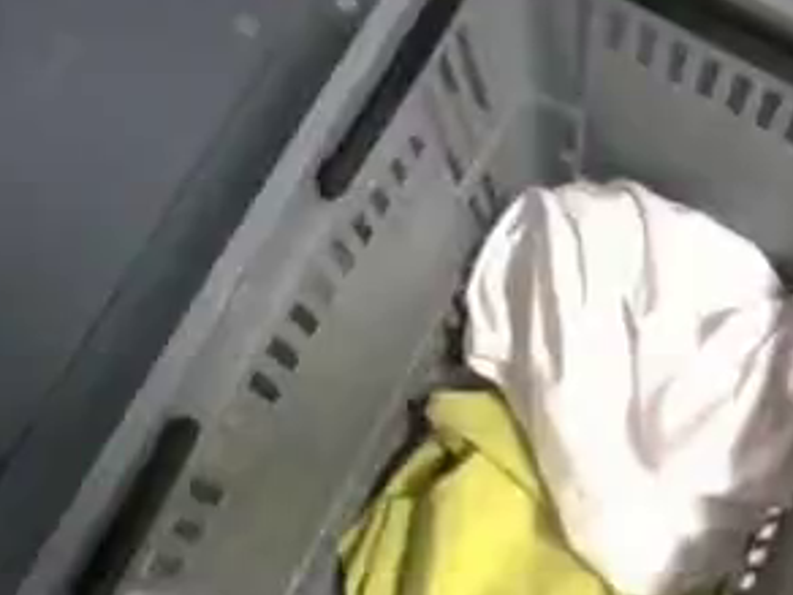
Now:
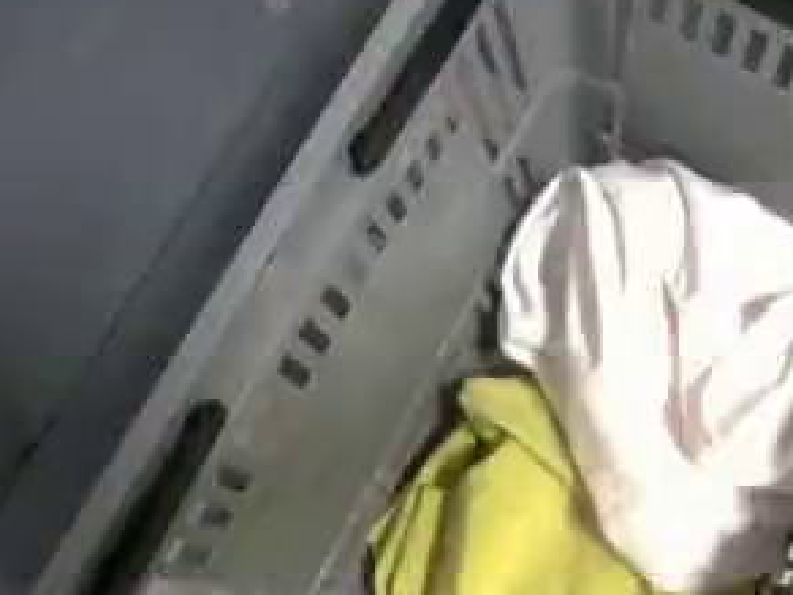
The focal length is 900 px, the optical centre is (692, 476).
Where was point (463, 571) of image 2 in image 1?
[432, 580]
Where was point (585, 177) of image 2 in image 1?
[547, 197]
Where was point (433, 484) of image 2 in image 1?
[401, 495]
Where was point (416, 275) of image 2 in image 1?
[383, 293]
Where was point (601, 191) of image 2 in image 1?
[563, 211]
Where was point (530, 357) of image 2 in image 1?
[496, 371]
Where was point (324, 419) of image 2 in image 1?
[295, 433]
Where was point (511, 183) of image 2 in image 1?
[476, 202]
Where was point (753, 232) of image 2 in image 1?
[710, 249]
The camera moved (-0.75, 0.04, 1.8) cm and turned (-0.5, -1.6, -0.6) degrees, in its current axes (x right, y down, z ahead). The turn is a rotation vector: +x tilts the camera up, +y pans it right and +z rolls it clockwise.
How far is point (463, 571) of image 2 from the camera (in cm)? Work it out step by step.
In image 1: (432, 580)
Lens distortion: small
Corrected for the turn = (432, 580) rotated by (0.5, 1.6, 0.6) degrees = (458, 569)
Parallax in x = 458 − 463 = -5 px, too small to triangulate
Depth by eye ≈ 46.7 cm
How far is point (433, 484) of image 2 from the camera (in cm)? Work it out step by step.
In image 1: (401, 495)
Lens distortion: small
Corrected for the turn = (401, 495) rotated by (0.5, 1.6, 0.6) degrees = (428, 484)
Parallax in x = 428 − 433 = -5 px, too small to triangulate
Depth by eye ≈ 50.2 cm
